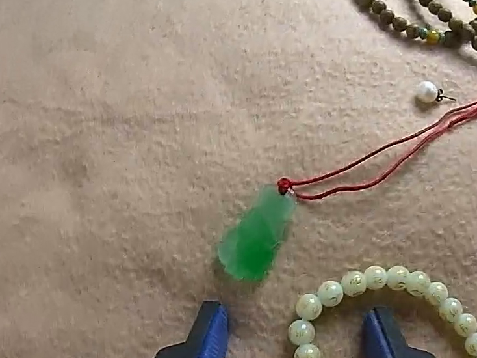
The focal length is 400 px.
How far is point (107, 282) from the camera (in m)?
0.112
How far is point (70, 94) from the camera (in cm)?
13.1
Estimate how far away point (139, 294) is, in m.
0.112
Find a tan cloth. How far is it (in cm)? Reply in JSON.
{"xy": [69, 74], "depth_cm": 13.4}
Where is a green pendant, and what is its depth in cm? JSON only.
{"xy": [250, 245], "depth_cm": 11.9}
